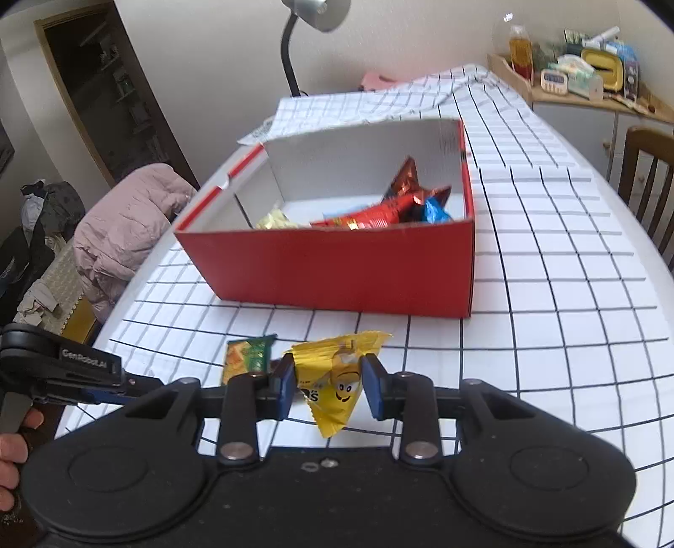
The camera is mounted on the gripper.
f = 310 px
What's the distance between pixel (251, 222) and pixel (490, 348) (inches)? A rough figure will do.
roughly 13 in
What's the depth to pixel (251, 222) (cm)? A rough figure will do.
The camera is 40 cm from pixel (251, 222).
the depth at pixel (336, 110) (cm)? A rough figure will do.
Close to 77 cm.
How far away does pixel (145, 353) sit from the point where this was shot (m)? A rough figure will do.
0.34 m.
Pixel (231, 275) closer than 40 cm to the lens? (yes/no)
yes
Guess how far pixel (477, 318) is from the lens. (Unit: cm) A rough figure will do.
I'd estimate 26 cm.
